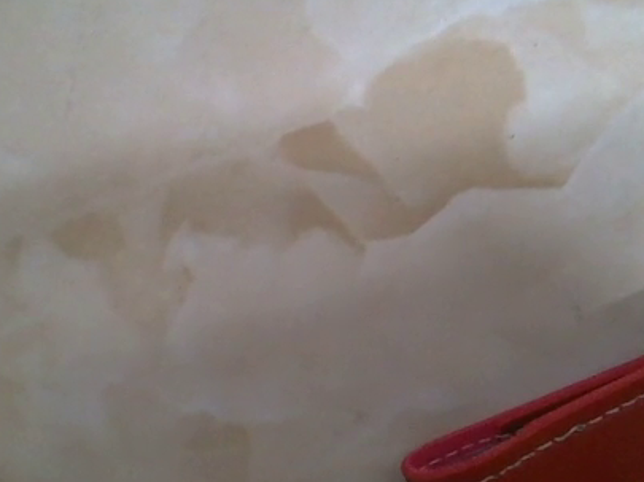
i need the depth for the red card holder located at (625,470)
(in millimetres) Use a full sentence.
The red card holder located at (625,470) has a depth from the camera of 94 mm.
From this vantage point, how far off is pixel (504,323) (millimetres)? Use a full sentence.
The distance between the lens and pixel (504,323) is 103 mm.
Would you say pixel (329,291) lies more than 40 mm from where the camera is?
Yes.
